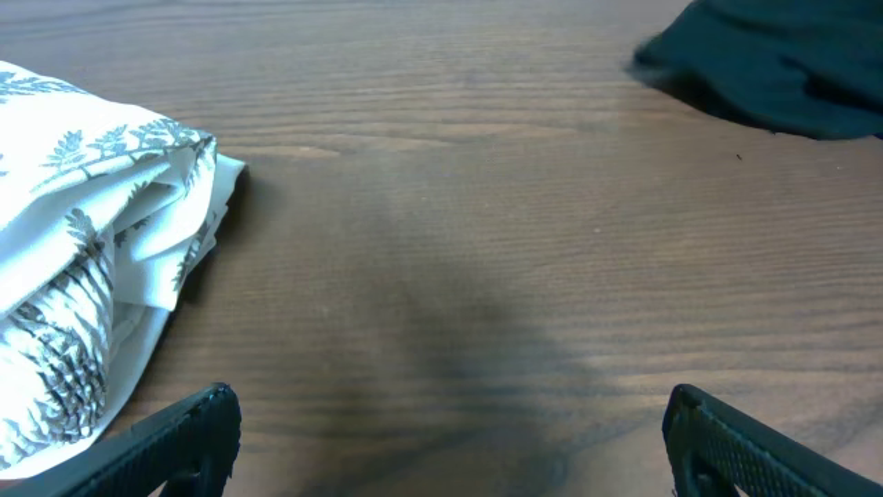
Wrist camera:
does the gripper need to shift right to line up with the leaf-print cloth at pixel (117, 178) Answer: nope
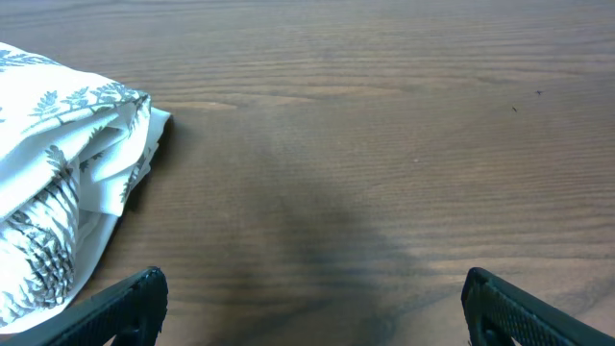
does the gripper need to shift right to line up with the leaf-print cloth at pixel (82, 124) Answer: nope
